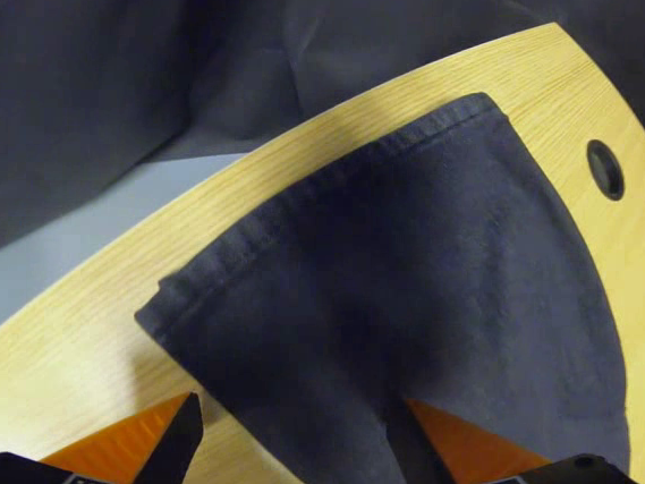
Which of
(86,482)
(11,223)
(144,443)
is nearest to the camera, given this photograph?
(86,482)

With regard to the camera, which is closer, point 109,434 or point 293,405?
point 109,434

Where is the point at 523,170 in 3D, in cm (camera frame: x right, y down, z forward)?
(11.9, -4.8, 18.7)

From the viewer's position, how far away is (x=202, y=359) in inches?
5.24

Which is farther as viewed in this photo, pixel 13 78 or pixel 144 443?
pixel 13 78

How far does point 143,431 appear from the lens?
0.093 meters

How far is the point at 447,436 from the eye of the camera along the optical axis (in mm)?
99

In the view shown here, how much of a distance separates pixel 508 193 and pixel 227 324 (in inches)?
6.45

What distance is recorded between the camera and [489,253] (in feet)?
0.564

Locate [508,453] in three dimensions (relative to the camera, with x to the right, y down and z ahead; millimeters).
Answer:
(58, 71, 81)

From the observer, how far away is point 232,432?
0.130 m

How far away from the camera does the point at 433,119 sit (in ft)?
0.575

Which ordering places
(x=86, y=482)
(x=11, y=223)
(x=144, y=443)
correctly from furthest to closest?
(x=11, y=223)
(x=144, y=443)
(x=86, y=482)

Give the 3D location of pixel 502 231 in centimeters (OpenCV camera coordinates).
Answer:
(9.6, -0.6, 17.6)

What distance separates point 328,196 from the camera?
0.158 metres

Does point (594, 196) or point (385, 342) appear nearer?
point (385, 342)

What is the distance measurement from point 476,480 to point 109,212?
0.816 m

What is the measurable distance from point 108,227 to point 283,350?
0.720m

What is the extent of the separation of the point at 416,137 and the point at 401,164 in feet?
0.066

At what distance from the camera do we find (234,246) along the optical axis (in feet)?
0.465

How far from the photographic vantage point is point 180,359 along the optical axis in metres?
0.131

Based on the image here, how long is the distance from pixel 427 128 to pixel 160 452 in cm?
19.5

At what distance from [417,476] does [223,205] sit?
13.7 cm
